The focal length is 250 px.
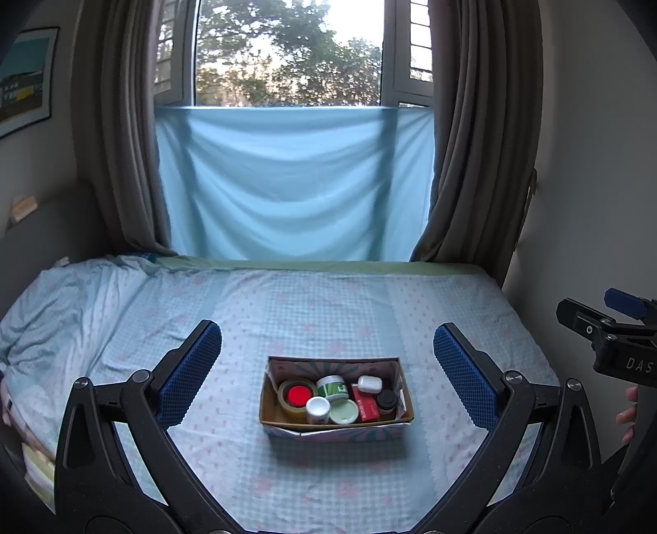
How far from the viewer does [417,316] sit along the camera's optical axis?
0.793 meters

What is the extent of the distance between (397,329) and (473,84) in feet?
2.927

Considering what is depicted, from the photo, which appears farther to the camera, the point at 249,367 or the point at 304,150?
the point at 304,150

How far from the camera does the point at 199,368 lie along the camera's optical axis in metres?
0.089

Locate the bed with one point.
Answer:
(329, 296)

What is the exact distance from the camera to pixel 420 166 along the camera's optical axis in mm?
1054

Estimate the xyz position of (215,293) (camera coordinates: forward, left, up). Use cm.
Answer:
(84.9, 41.2, -15.4)

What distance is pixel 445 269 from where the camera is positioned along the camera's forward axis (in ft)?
3.310

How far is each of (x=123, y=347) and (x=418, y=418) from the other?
91.0 cm

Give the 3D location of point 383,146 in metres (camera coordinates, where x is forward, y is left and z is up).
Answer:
(1.009, -0.236, 0.454)

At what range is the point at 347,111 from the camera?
0.934 metres

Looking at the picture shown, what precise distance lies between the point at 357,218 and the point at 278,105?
634 millimetres

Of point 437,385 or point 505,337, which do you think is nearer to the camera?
point 437,385

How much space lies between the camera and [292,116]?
3.080ft

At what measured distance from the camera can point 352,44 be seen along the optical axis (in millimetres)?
803

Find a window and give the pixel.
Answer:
(288, 54)

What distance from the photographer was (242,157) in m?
1.020

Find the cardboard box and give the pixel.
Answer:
(335, 425)

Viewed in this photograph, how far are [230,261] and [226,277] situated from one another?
0.113 metres

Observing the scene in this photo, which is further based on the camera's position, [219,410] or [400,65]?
[400,65]
